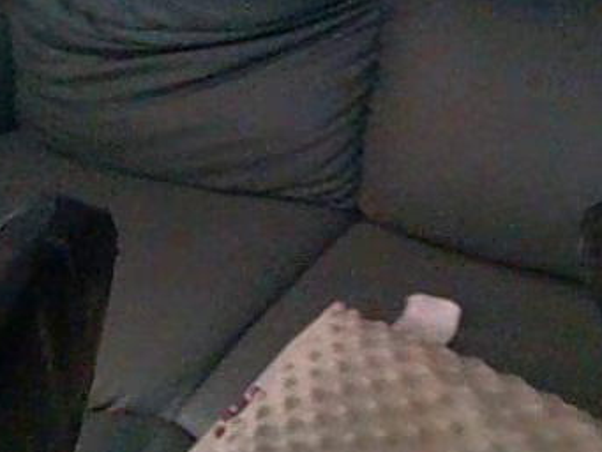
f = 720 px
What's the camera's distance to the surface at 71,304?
3.3in.

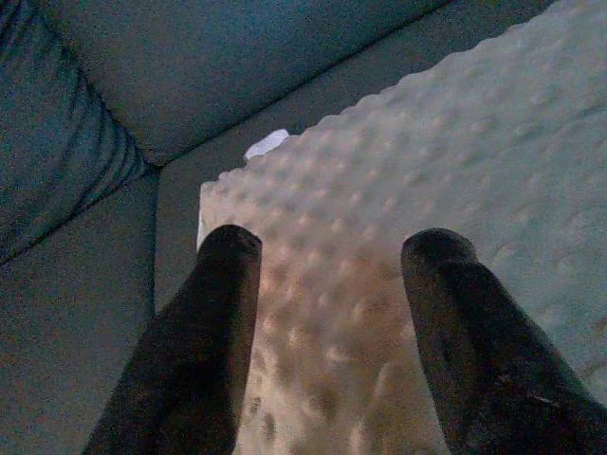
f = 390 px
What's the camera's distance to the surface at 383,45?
15.4in.

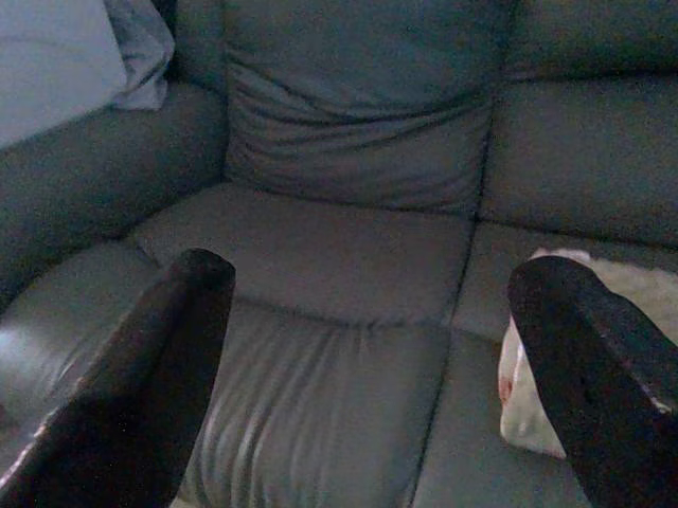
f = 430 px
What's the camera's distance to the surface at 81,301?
21.7in.

